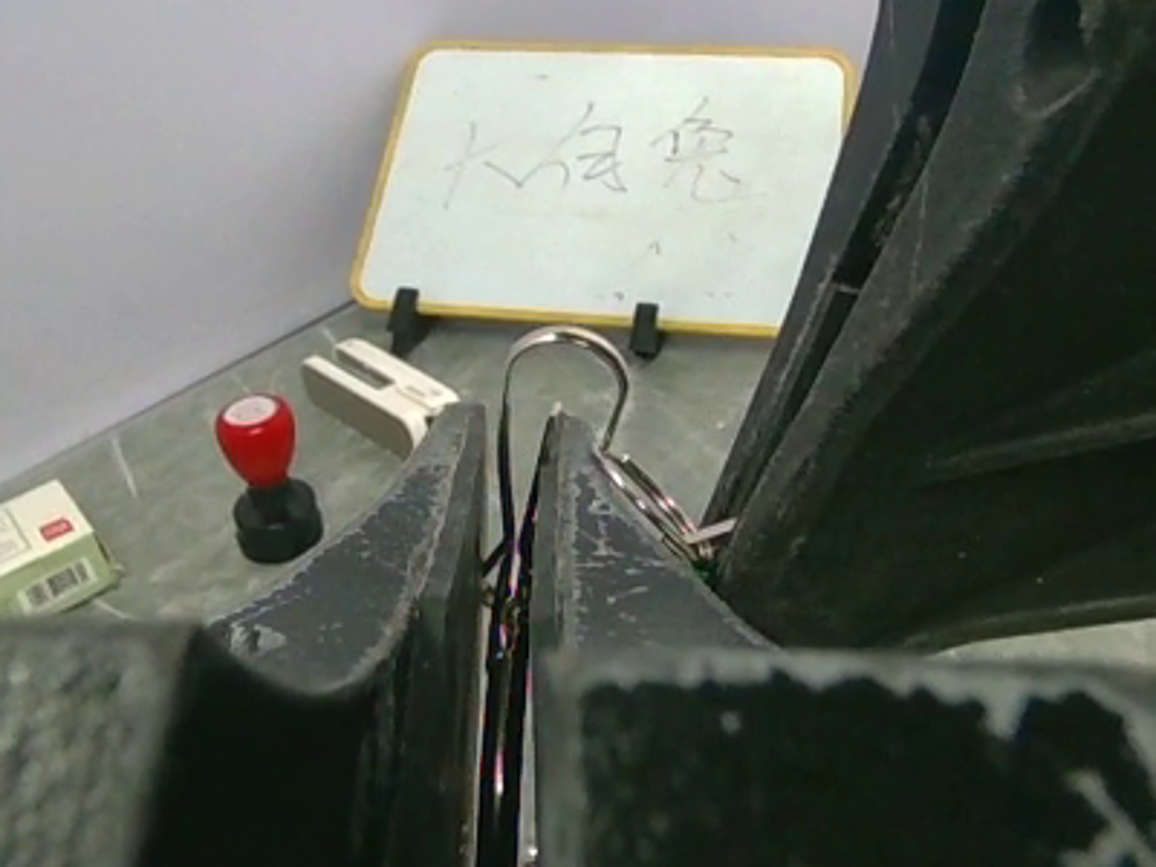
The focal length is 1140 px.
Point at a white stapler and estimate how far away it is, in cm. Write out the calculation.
Position in the image: (377, 394)
Edge pixels: (353, 425), (393, 358)
Apparent size = sqrt((393 - 353)**2 + (425 - 358)**2) = 78 px
Physical size ~ 4.3 cm
Distance from the camera = focal length * physical size / apparent size = 1140 * 4.3 / 78 = 62.8 cm
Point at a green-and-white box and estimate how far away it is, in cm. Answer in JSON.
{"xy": [30, 559], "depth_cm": 49.3}
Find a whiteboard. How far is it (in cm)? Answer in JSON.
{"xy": [562, 183], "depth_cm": 71.8}
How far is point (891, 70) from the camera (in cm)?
11.1
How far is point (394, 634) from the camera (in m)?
0.077
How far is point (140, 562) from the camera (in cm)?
54.2
